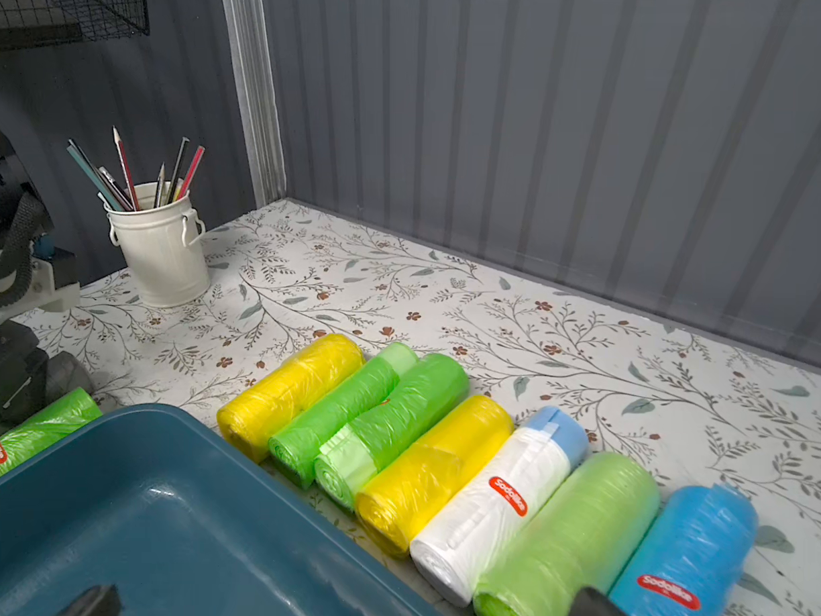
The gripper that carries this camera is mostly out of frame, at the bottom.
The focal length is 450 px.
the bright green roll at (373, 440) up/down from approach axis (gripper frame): 107 mm down.
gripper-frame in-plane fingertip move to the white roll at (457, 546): 63 mm right, then 121 mm down.
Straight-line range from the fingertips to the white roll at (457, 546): 186 mm.
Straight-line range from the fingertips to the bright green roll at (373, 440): 230 mm.
